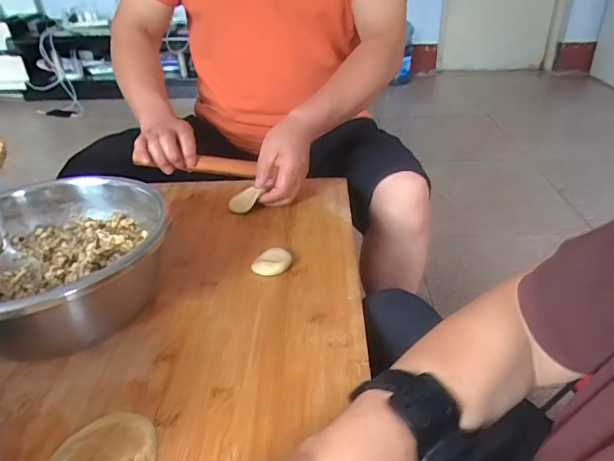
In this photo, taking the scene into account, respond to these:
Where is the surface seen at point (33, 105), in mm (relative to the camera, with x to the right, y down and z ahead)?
(-1443, -661, 2544)

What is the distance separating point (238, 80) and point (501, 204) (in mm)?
1016

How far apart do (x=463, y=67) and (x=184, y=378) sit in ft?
8.894

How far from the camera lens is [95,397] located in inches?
16.89

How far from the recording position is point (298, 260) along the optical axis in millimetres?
584

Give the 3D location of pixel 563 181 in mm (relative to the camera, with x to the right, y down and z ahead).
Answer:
(956, -181, 1641)

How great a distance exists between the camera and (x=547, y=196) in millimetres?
1530

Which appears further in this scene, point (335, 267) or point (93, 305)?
point (335, 267)

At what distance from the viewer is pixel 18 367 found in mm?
467

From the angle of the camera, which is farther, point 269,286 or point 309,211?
point 309,211

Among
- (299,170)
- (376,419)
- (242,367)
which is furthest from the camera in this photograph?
(299,170)

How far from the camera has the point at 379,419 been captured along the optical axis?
27.5cm

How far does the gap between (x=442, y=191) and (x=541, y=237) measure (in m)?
0.369

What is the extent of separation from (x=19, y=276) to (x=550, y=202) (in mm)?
1505

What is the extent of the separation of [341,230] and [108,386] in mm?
341

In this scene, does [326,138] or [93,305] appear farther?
[326,138]

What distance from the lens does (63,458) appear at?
37.4 centimetres

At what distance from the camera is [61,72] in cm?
247.3

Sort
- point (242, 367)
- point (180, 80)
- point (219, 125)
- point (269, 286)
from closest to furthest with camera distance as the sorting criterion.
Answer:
point (242, 367)
point (269, 286)
point (219, 125)
point (180, 80)

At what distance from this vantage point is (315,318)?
0.494m

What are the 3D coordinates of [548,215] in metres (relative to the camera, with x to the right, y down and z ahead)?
(0.780, -0.047, 1.430)

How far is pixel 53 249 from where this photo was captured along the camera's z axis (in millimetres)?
559

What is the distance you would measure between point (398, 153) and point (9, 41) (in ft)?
7.692
